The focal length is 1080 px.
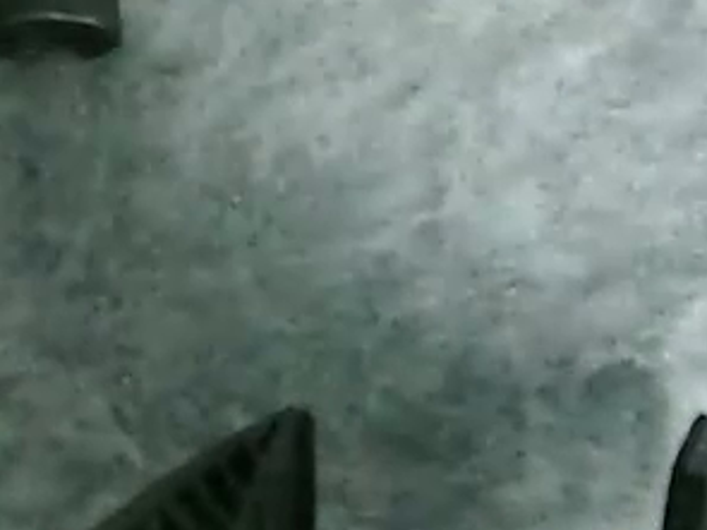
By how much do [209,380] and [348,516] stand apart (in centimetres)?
2.5

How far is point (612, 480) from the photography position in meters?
0.134

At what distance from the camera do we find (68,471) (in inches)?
5.63

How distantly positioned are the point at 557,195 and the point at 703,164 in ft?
0.062

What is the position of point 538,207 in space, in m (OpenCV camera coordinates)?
(0.024, -0.007, 0.139)

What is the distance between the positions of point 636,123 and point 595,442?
0.135 feet

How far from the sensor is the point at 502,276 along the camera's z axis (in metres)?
0.138

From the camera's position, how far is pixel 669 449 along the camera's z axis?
0.133m

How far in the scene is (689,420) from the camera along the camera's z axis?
0.133 meters

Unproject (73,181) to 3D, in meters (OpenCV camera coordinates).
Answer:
(-0.038, -0.011, 0.147)

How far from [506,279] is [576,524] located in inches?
1.24

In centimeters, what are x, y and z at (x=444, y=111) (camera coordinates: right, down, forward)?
(1.2, -2.0, 14.2)

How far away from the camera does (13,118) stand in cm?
14.9

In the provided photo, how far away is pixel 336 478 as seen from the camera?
0.454 ft

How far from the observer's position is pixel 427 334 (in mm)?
139

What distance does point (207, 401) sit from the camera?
5.57 inches

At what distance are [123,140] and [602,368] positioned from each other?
7.0 cm
